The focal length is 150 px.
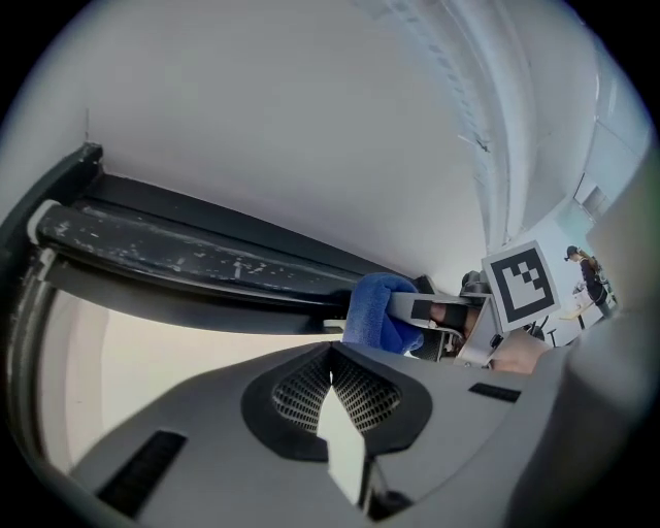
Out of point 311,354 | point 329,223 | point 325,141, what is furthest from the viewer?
point 329,223

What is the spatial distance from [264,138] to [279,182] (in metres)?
0.058

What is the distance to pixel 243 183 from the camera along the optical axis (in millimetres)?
177

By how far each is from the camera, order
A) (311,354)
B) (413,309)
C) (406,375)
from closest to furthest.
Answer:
(406,375)
(311,354)
(413,309)

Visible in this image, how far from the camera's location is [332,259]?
0.283 m

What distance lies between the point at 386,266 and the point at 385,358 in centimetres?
36.7

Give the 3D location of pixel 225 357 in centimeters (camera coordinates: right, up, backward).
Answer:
(-13.5, -12.1, -16.4)

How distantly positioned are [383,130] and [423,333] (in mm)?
233

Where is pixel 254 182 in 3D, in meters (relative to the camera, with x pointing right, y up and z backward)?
(-0.098, 0.109, -0.180)

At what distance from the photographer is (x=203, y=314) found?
0.118 metres

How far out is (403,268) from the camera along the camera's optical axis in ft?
1.474

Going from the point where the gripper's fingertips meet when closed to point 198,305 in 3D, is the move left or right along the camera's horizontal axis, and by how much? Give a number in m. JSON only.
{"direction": "left", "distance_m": 0.127}

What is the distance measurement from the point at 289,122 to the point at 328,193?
10.7 centimetres

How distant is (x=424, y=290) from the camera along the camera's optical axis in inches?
20.13

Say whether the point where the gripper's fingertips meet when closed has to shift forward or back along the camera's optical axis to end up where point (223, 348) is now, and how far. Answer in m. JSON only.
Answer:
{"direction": "forward", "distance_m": 0.058}

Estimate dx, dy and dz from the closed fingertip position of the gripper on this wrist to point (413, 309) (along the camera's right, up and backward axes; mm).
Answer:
(70, 12, -21)

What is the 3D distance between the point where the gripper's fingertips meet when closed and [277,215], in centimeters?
19.9

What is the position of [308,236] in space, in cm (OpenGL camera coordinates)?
(-3.6, 5.1, -28.0)

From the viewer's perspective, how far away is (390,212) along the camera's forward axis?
261 millimetres

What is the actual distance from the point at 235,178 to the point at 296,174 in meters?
0.080

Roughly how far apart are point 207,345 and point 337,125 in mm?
309

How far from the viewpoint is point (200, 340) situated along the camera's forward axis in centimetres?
15.4

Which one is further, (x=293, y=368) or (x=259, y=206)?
(x=259, y=206)

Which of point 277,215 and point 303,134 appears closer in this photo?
point 303,134

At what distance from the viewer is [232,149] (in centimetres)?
13.9

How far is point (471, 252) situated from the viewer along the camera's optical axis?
1.437ft

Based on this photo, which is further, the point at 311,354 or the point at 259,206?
the point at 259,206
